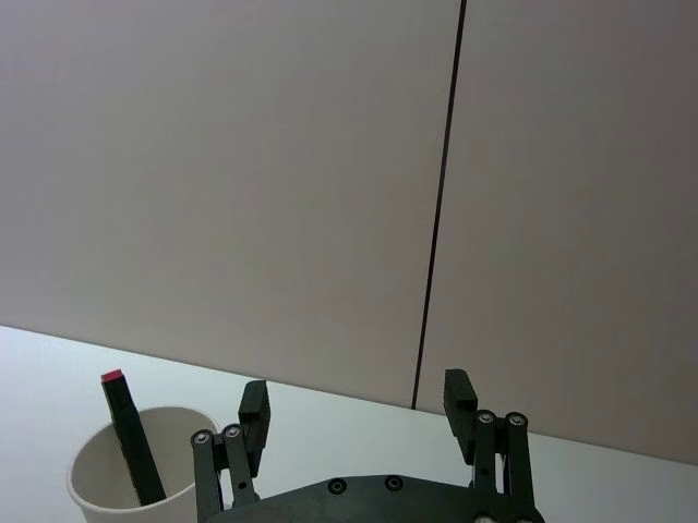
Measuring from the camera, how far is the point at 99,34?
472 mm

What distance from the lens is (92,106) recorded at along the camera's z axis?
19.81 inches

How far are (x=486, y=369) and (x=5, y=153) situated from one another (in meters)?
0.665

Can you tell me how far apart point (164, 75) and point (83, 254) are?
27.5cm

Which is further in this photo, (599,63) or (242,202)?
(242,202)

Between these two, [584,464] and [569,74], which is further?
[584,464]

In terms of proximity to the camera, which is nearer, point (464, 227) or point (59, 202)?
point (464, 227)

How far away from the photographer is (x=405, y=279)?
0.501 meters

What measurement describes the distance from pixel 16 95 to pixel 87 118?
3.51 inches

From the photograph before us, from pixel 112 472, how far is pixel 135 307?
1.028 feet

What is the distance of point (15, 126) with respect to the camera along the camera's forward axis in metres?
0.526

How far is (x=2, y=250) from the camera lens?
60.1 centimetres

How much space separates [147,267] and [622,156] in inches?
22.30

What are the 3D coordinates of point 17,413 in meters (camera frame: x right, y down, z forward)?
(-0.394, 0.180, 0.502)

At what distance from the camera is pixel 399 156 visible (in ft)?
1.489

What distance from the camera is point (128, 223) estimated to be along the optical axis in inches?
21.67

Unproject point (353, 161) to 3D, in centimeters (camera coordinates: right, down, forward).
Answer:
(0.3, -10.8, 46.6)

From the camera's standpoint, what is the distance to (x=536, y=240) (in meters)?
0.456

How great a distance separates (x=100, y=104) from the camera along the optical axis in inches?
19.71

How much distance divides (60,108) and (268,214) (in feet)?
0.930

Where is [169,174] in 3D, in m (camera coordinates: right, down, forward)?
(-0.219, -0.105, 0.515)
